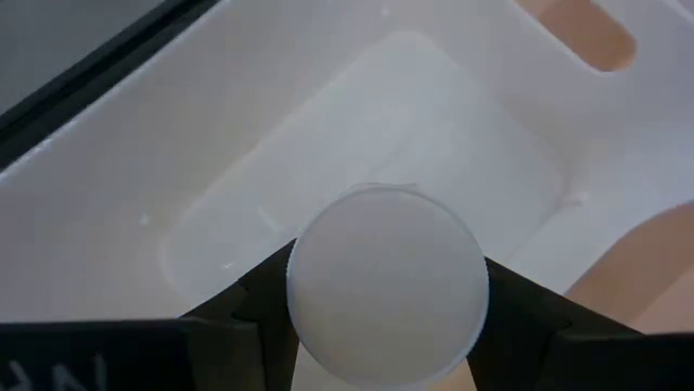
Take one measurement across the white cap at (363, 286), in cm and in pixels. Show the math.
Physical size ≈ 4.2 cm
Edge pixels: (287, 286), (488, 286)
Size in the image = 488 - 287 = 201 px
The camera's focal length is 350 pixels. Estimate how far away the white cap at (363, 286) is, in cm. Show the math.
Distance = focal length · physical size / size in the image = 350 · 4.2 / 201 = 7.3 cm
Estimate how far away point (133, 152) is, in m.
0.179
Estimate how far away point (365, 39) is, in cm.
18.6
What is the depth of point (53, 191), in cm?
17.7
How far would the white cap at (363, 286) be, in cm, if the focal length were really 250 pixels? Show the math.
Distance = focal length · physical size / size in the image = 250 · 4.2 / 201 = 5.2 cm
